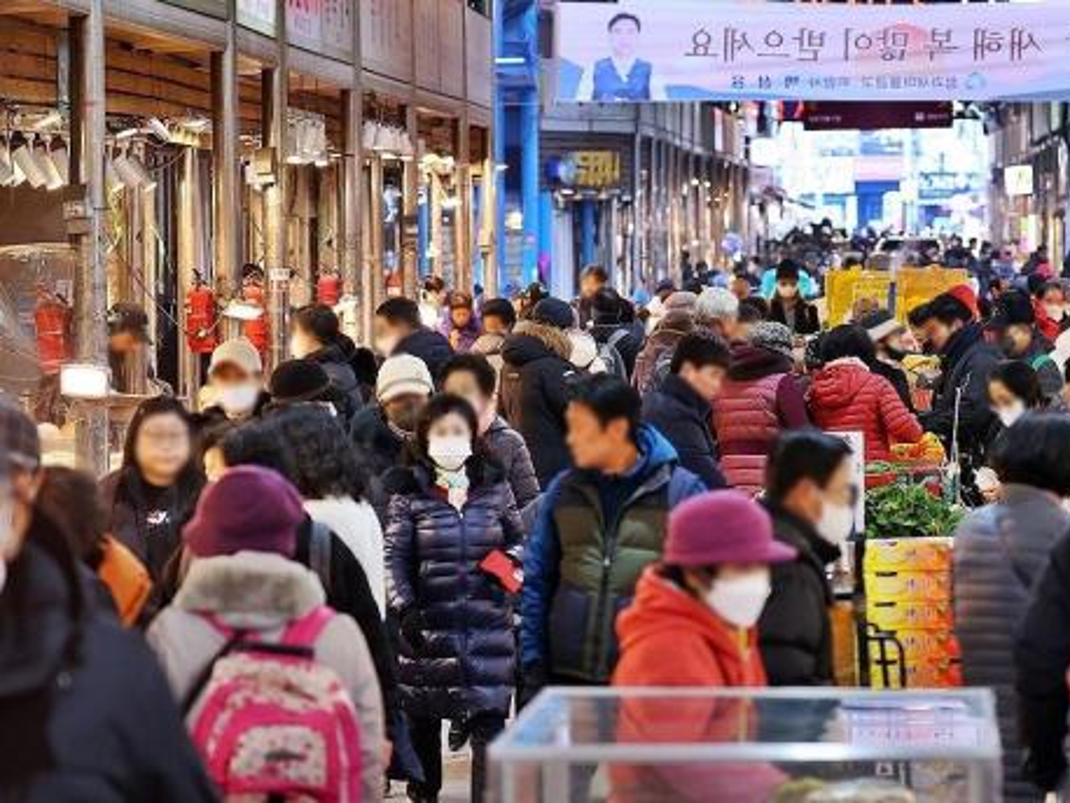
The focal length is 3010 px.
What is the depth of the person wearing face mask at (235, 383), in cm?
1106.2
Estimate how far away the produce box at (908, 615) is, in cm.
957.8
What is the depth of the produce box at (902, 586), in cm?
967.2
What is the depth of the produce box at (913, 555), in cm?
971.9
